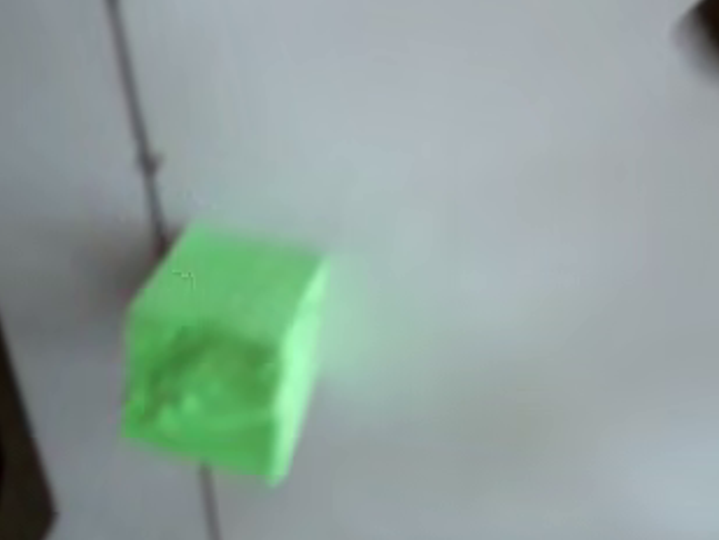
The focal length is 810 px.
The block located at (219, 347) is how far from the camera?
=> The depth is 12.6 cm.
Depth estimate for the point at (643, 536), please.
=> Estimated at 16.6 cm.
Estimate the camera's range to the point at (322, 150).
=> The camera is 13.5 cm from the point at (322, 150).
camera distance: the point at (1, 38) less than the point at (475, 408)?
=> Yes
In three-dimensional space, how far apart are the point at (322, 150) and the block located at (219, 347)?
=> About 3.7 cm.
What's the range from the camera to the point at (624, 264)?
=> 13.6 cm from the camera.
The point at (152, 527) — depth?
=> 19.3 cm from the camera.
